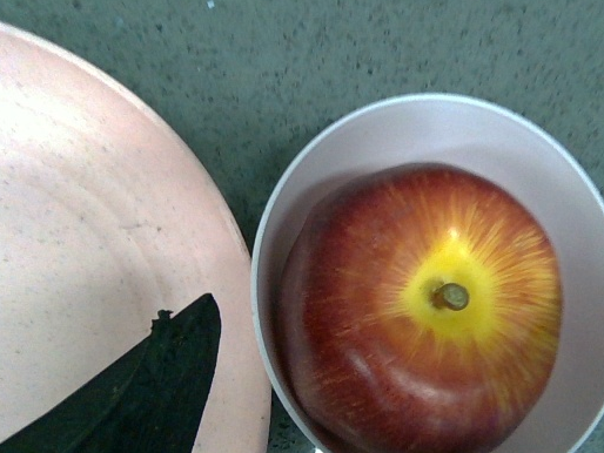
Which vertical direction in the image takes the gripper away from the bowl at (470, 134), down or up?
down
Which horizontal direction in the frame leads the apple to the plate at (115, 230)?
left
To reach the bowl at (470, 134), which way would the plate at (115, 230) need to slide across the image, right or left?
right
